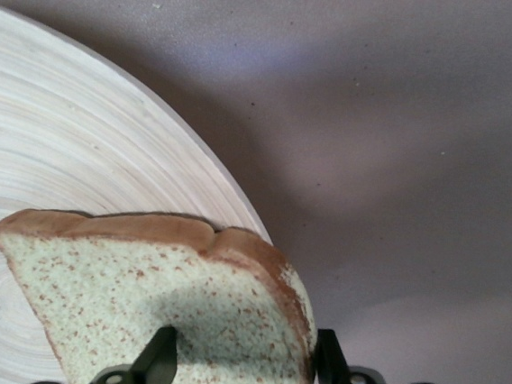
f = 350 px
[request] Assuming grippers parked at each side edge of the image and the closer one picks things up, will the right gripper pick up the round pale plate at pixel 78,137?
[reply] No
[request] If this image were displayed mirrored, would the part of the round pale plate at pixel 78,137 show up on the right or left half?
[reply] Right
